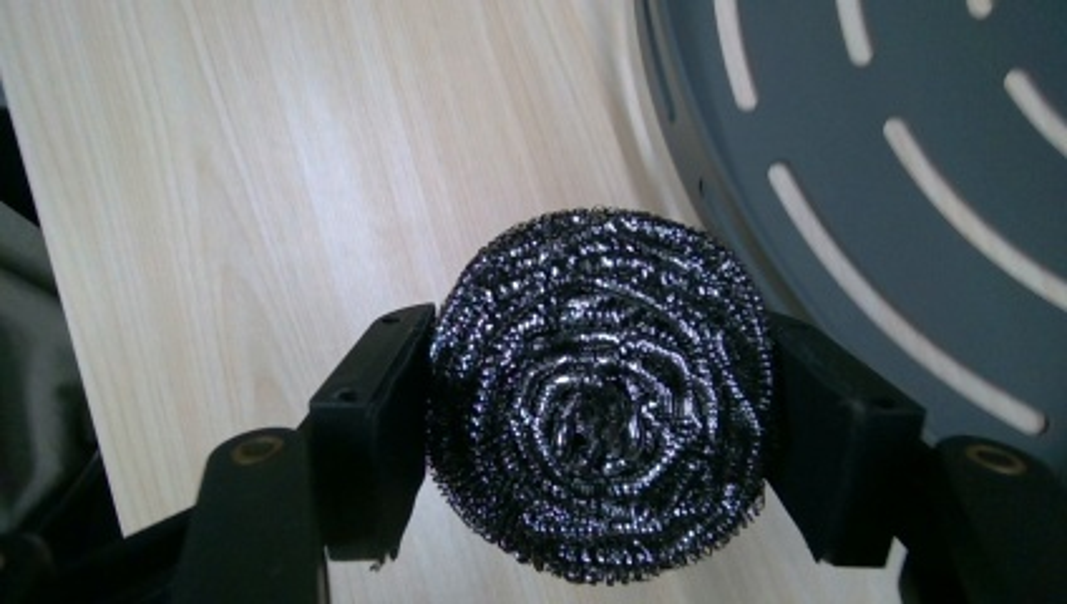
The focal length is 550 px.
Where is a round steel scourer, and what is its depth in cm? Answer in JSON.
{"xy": [597, 421], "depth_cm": 6.8}
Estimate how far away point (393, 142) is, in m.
0.20
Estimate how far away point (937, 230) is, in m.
0.18
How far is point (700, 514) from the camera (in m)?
0.07
